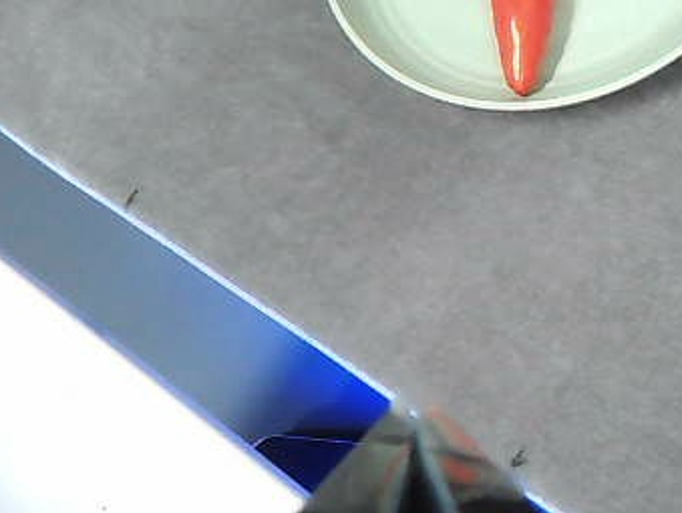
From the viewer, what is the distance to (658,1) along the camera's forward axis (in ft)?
1.22

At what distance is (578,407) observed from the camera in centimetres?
34.0

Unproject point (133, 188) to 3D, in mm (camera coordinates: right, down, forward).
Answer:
(-97, -32, 438)

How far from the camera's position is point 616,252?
352 mm

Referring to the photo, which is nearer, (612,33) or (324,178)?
(612,33)

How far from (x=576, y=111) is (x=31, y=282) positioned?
264 millimetres

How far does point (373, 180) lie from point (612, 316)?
0.12 meters

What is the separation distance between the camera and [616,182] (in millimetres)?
361

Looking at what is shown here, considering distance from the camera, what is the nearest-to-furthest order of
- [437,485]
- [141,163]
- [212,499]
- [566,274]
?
[437,485], [566,274], [212,499], [141,163]

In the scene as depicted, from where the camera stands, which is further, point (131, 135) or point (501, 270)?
point (131, 135)

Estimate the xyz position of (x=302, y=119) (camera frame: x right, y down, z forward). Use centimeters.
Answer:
(-1.7, -6.3, 42.0)

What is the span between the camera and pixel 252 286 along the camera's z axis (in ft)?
1.32

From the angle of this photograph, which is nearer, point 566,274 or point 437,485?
point 437,485

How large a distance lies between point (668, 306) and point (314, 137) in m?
0.17

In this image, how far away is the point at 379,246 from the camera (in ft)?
1.27

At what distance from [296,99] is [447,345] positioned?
5.49 inches

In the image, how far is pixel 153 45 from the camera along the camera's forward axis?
18.13 inches

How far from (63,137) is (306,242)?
0.14 meters

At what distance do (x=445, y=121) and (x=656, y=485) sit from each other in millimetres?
175

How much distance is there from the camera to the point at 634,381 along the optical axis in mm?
336

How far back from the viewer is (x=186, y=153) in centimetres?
43.4

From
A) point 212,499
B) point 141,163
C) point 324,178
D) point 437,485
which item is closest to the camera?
point 437,485

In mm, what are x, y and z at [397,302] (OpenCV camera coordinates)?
(24, 19, 378)
